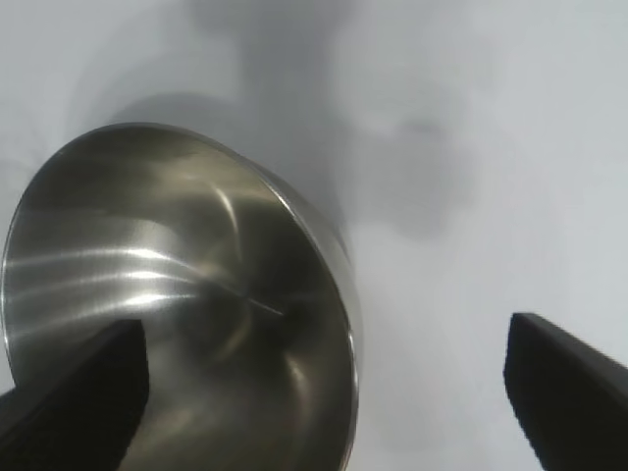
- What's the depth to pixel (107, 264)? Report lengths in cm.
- About 30.8 centimeters from the camera.
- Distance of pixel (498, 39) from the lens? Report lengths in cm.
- I'd estimate 26.6 centimeters.
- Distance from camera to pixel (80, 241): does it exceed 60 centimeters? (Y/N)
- N
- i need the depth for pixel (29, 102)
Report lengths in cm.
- 38.4 centimeters or so.
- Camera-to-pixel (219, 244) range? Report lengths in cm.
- 31.7 centimeters or so.
